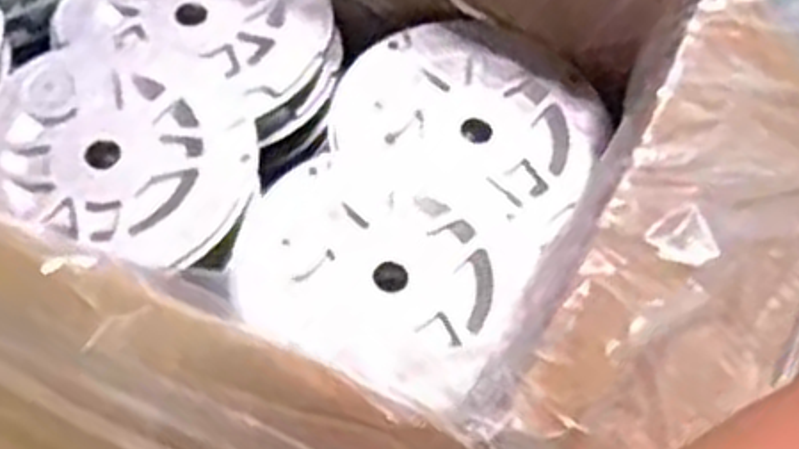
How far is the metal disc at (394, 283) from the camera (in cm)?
54.4
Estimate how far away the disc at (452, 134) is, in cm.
59.0
